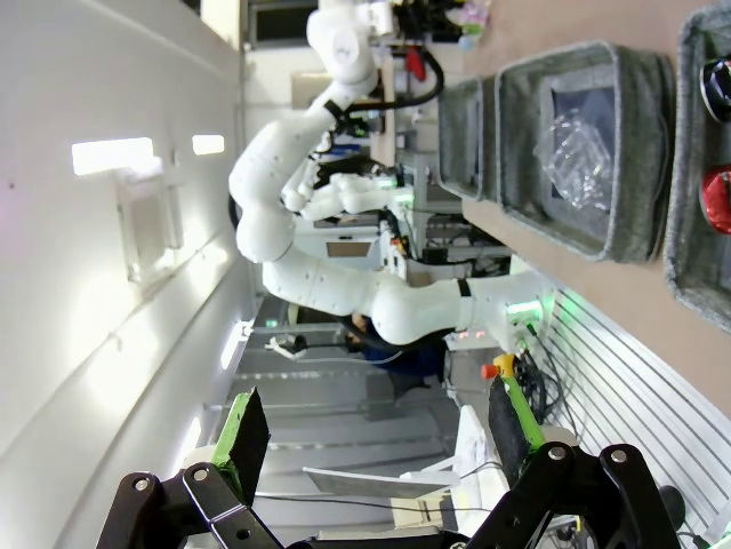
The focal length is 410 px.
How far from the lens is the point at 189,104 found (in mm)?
3269

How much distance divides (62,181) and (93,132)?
0.42 m

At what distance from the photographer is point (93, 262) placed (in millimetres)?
2022

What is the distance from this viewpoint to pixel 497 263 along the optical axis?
2627mm

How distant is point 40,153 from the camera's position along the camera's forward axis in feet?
5.00

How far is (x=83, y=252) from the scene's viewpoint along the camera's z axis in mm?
1930

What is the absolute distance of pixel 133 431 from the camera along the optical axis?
227.2cm

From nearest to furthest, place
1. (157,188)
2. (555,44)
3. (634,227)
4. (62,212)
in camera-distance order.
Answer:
(634,227)
(555,44)
(62,212)
(157,188)

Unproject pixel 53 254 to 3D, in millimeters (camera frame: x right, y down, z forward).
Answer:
(-1520, -144, 1667)

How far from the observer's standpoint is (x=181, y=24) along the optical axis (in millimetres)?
2911

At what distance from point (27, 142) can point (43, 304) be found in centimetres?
77.6

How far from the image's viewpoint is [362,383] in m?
4.27

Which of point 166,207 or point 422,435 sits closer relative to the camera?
point 166,207

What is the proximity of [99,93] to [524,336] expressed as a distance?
253.1 centimetres

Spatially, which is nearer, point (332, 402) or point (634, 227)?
point (634, 227)

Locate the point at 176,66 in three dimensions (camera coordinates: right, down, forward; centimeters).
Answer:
(-156.0, -182.0, 296.0)

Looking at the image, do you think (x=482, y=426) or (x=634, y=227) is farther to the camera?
(x=482, y=426)

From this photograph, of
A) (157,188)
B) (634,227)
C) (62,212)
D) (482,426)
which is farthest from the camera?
(157,188)

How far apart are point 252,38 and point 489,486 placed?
5382 millimetres

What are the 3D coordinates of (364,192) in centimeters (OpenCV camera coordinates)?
(1.5, -49.8, 226.2)

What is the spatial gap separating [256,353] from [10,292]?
3.17 metres

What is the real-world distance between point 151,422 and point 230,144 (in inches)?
124.76

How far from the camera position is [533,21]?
546 millimetres
